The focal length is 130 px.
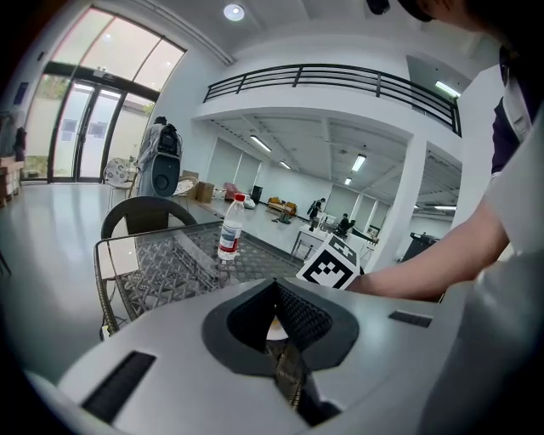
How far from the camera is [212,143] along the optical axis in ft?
12.93

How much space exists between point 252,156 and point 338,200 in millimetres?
4620

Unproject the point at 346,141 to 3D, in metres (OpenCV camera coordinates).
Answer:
(1.683, -1.723, 2.460)

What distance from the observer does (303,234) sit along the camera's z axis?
5.835 ft

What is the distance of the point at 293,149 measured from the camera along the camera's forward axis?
13.622 feet

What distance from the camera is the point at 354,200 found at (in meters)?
5.36

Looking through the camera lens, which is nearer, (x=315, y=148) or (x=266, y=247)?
(x=266, y=247)

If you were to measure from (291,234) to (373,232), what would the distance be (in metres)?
4.52

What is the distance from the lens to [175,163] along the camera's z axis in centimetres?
110.0

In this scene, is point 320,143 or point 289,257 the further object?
point 320,143

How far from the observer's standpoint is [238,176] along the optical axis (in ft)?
18.68

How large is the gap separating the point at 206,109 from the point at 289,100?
244.4 centimetres

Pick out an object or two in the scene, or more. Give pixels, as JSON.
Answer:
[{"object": "clear water bottle", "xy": [227, 228]}]

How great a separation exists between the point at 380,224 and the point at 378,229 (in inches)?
10.01

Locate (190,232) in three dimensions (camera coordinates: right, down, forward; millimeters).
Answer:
(-349, 68, 490)

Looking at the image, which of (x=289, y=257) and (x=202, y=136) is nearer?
(x=289, y=257)

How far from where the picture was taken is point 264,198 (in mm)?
6748

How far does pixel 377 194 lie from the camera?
472.4 centimetres
